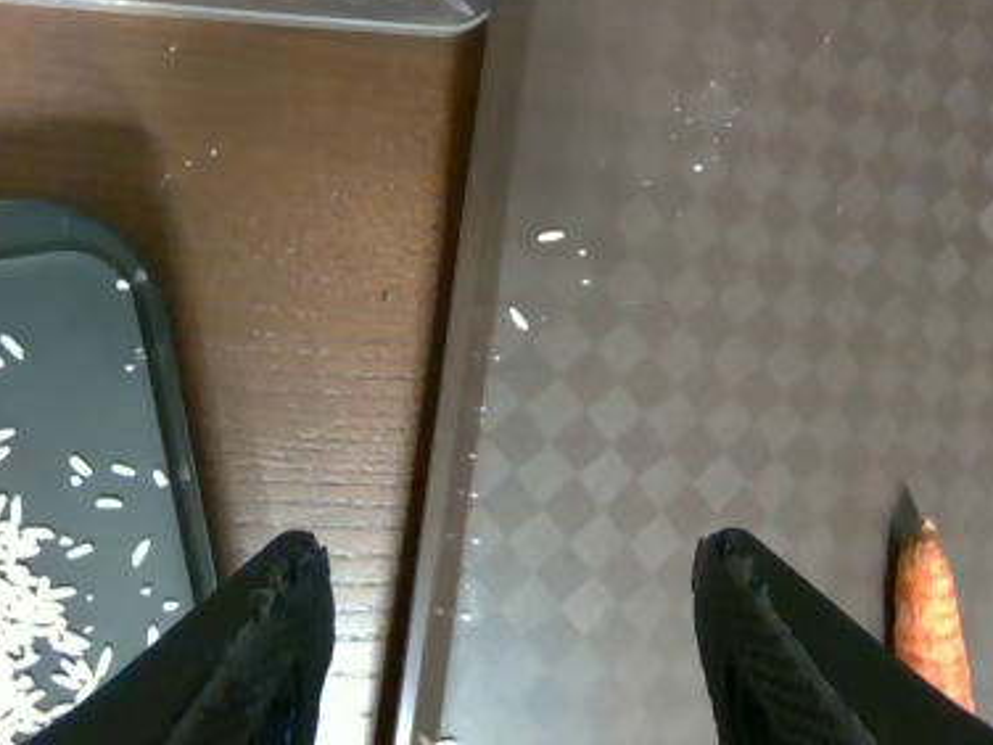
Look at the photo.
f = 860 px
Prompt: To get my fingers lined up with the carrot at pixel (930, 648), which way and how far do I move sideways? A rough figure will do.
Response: From here, 124 mm to the right.

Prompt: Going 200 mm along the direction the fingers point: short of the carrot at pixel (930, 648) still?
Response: No.

